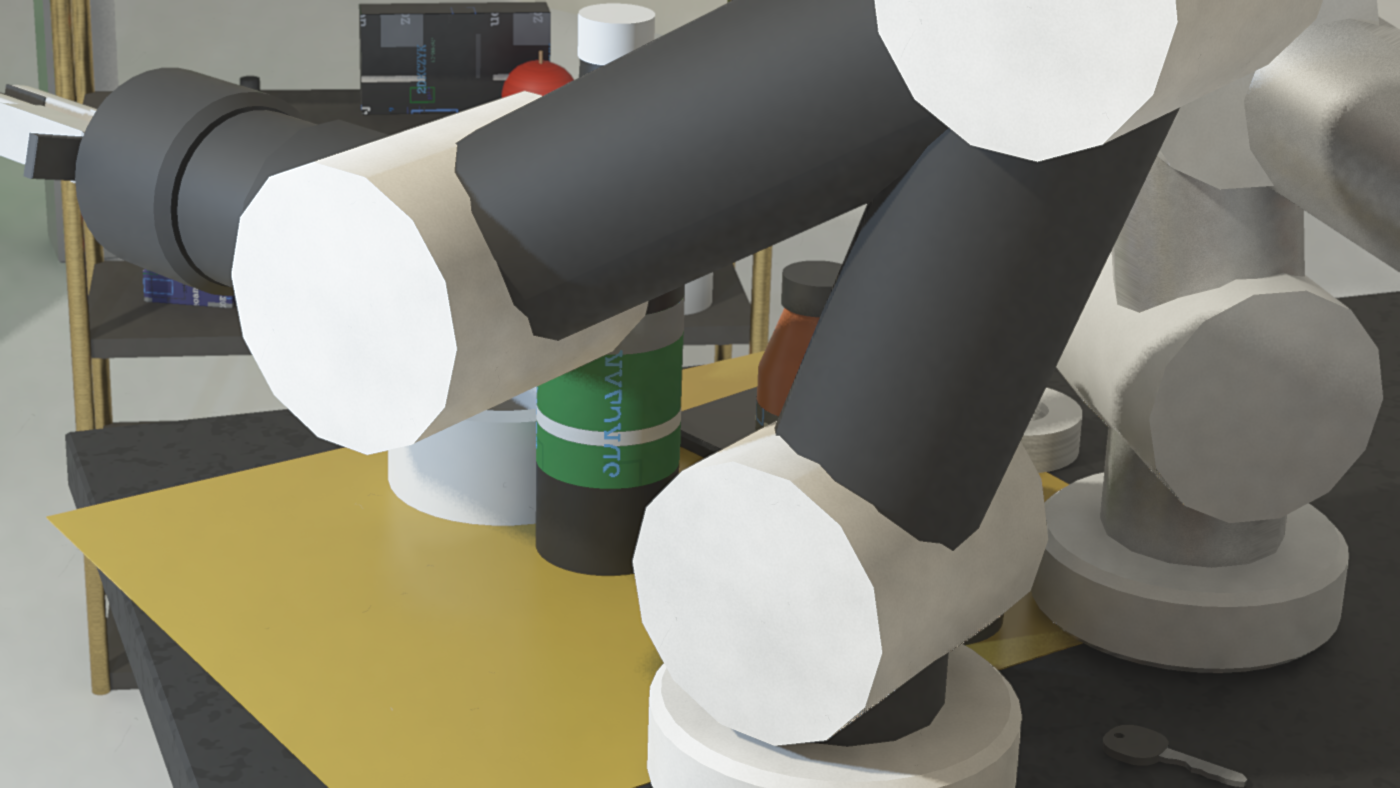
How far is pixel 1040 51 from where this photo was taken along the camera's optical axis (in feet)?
2.621

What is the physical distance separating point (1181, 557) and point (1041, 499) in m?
0.138

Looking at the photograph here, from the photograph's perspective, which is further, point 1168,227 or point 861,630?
point 1168,227

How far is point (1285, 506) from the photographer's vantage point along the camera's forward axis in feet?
3.517

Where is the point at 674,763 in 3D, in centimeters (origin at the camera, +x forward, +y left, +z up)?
(96.4, 0.9, -12.8)

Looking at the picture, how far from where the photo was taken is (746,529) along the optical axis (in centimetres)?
92.0

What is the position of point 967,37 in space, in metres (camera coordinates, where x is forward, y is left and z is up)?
(0.812, -0.078, 0.104)

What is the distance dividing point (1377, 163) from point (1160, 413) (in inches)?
5.01

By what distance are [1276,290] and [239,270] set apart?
383 mm

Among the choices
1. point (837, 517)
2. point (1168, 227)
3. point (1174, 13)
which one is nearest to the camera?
point (1174, 13)

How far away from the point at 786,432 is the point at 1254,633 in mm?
251

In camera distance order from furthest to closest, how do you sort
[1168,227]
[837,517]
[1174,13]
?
[1168,227] > [837,517] > [1174,13]

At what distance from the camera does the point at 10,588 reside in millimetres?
2623

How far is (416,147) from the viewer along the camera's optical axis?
3.066ft

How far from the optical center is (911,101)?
841 millimetres

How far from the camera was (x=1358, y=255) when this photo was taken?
361.3cm

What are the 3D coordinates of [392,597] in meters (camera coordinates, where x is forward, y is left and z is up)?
(1.124, 0.125, -0.083)

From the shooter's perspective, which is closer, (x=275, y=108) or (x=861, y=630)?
(x=861, y=630)

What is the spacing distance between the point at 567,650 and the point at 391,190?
25.2 cm

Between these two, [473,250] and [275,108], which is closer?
[473,250]

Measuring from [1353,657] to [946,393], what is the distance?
30.4 centimetres

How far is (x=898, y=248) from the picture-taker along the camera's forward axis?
2.858ft

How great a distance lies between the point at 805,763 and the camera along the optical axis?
944mm
